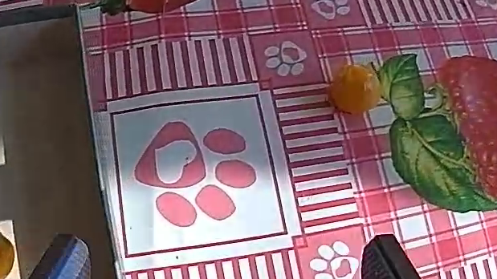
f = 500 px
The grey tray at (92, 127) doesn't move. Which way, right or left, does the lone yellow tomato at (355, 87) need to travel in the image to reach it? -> left
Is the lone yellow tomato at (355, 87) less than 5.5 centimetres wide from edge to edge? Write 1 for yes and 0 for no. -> 1
